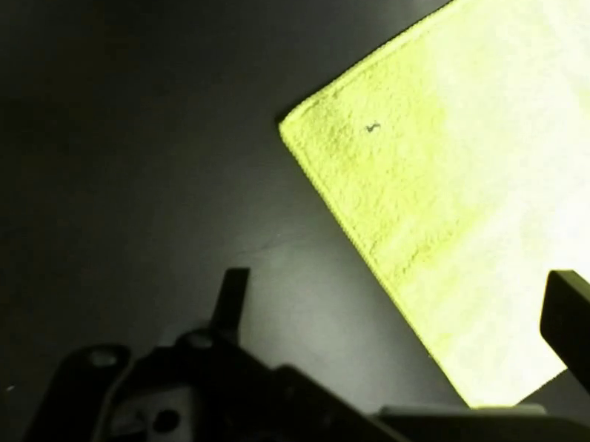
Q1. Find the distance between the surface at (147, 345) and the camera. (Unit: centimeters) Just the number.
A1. 33.3

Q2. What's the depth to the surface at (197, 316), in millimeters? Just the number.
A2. 335

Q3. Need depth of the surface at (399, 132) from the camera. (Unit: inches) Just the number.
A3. 12.7

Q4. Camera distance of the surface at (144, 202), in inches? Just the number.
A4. 11.6

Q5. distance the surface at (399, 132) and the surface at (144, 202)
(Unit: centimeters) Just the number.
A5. 15.3

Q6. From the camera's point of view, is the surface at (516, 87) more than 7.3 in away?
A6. Yep.

